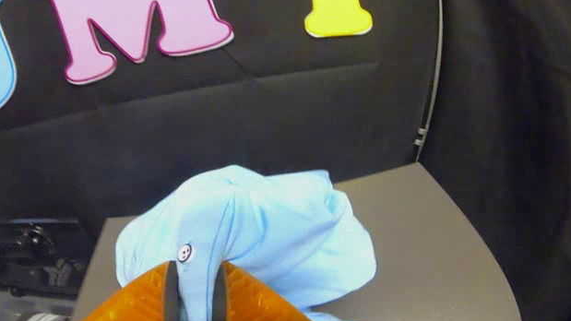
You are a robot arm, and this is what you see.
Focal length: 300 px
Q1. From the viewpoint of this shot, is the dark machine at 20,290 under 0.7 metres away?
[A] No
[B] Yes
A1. B

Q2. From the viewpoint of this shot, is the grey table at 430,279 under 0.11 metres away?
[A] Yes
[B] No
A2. B

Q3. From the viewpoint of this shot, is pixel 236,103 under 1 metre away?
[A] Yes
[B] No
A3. A

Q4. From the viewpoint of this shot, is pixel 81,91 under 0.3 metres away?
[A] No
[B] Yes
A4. A

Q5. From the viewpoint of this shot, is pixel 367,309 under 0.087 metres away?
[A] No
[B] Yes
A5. A

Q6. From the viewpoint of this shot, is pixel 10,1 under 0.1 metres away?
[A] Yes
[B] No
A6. B

